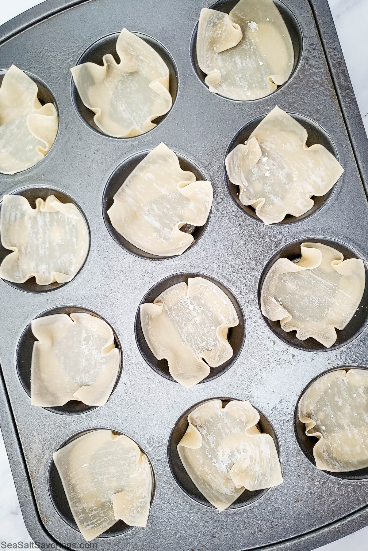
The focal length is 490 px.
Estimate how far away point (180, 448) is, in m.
0.316
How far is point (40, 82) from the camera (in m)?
0.308
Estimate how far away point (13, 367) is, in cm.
31.0
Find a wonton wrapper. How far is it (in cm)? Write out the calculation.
Position in the image: (281, 168)
Opposite edges: (231, 151), (331, 186)
Span in the image = √((331 − 231)² + (186 − 151)²) = 106 px
Actual span ≈ 6.6 cm
Distance = focal length × actual span / span in the image = 490 × 6.6 / 106 = 30.5 cm
